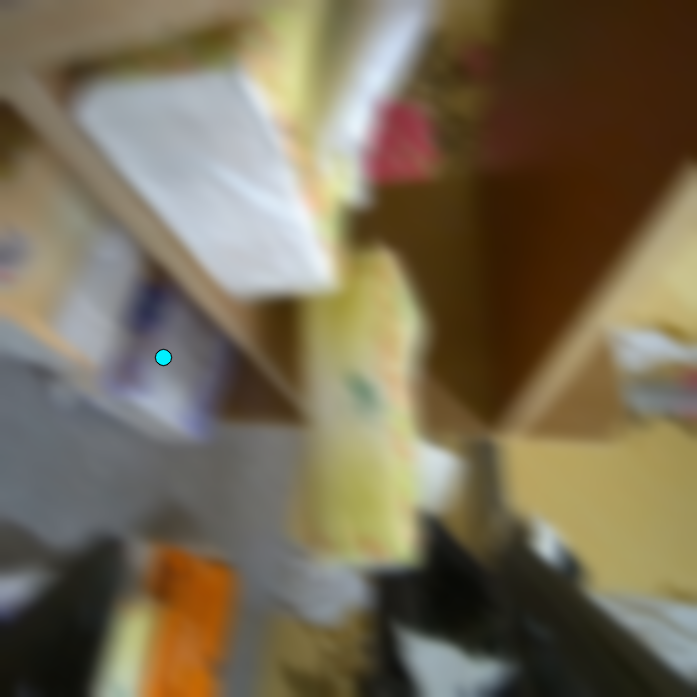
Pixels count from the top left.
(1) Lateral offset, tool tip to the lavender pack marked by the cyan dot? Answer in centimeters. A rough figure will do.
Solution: left 9
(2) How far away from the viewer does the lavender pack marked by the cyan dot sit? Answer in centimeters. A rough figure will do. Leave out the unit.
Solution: 26
